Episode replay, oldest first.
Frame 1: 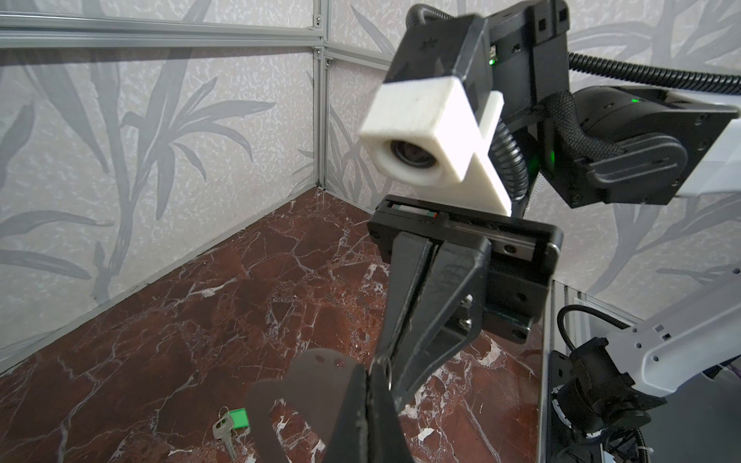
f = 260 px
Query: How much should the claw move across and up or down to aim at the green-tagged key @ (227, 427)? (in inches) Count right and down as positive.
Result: (-7.6, 11.8)
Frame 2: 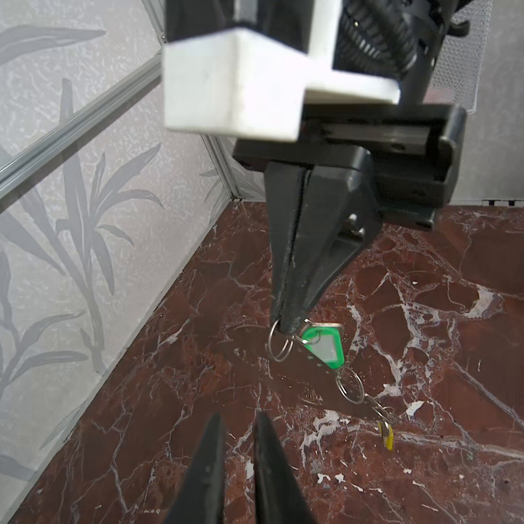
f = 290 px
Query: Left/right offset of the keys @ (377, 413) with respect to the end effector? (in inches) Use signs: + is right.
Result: 7.7
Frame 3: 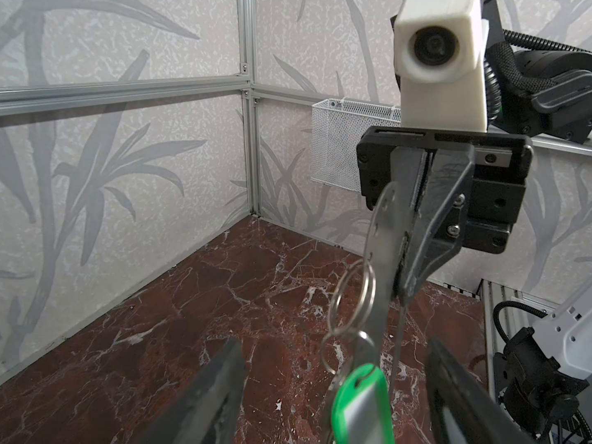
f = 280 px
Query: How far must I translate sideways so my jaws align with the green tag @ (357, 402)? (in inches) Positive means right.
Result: 0.3
